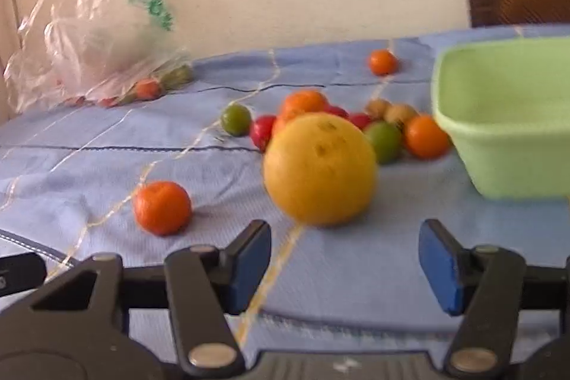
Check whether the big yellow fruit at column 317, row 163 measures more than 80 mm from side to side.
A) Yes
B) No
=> B
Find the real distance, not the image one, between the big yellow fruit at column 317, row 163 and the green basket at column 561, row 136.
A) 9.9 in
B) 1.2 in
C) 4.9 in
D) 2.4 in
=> C
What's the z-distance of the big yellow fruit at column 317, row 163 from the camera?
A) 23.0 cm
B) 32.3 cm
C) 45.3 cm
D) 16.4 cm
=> A
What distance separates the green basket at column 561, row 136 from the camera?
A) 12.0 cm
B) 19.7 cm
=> B
